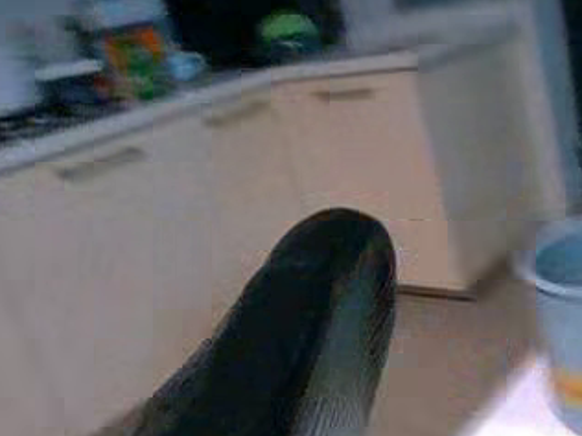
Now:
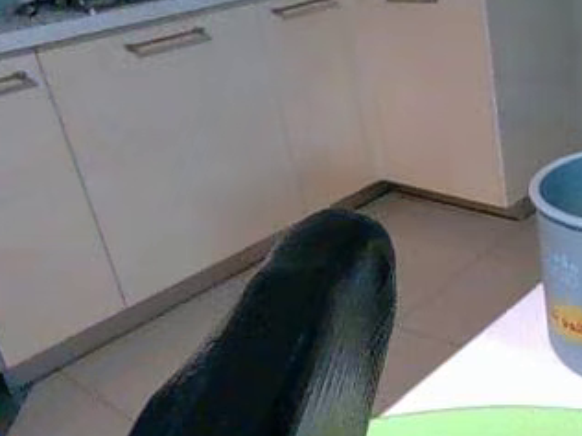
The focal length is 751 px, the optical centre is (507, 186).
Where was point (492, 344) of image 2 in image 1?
[500, 424]
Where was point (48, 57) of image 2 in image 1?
out of view
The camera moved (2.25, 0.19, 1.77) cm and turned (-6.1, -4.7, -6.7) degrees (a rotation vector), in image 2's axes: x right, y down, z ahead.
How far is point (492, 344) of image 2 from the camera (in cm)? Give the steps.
Same point in image 1: (500, 424)
Lens distortion: small
With the camera's turn undone = (500, 424) rotated by (6.1, 4.7, 6.7) degrees = (539, 340)
Shift in x = 539 − 492 = 47 px
Pixels from centre = 539 − 507 = 32 px
Depth = (focal length × move right − pixels from centre × move ahead) / shift = (751 × 2.25 − 32 × 1.77) / 47 = (1689.75 − 56.64) / 47 = 1633.11 / 47 = 34.7 cm
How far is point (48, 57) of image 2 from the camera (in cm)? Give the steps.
Same point in image 1: out of view, so can't triangulate
Depth ≈ 148.7 cm
